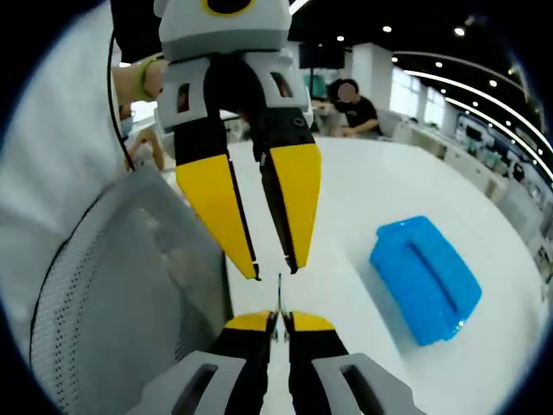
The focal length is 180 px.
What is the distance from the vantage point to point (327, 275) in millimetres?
221

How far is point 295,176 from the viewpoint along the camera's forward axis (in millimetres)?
74

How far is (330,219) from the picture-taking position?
1.000 feet

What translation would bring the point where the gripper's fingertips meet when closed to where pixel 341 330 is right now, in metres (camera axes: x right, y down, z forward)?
(0.064, 0.057, 0.040)

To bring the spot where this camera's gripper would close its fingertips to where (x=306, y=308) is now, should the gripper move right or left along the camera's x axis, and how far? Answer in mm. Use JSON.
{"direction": "right", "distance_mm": 27}

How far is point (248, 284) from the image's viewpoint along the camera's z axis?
8.29 inches

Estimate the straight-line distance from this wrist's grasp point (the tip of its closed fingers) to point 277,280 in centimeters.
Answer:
9.1

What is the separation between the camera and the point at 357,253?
0.25 m

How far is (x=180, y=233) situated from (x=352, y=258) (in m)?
0.23

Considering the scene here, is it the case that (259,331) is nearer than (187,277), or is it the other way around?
(259,331)

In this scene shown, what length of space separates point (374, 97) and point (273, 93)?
395.1 centimetres

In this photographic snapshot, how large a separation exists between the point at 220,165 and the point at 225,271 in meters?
0.21

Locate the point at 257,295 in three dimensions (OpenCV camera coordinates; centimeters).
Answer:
(-2.5, 8.6, 20.0)

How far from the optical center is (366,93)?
2619 millimetres

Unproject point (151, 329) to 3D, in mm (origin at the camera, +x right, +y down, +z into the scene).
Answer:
(-108, 92, 107)

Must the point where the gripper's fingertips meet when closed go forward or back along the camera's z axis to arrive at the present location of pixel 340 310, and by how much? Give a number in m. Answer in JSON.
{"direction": "forward", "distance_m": 0.058}

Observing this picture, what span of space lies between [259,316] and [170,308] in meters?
0.11

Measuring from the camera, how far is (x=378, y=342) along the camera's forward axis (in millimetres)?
148

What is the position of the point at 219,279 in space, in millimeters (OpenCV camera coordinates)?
(-79, 77, 226)

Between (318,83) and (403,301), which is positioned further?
(318,83)

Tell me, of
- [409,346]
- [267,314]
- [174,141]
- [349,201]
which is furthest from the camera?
[349,201]

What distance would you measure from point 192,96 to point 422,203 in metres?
0.50

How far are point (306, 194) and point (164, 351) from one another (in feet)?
0.56

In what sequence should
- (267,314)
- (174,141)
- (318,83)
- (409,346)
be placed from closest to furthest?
(174,141)
(267,314)
(409,346)
(318,83)

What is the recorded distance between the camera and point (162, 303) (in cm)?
13.1

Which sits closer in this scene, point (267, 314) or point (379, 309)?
point (267, 314)

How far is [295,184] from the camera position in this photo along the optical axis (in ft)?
0.24
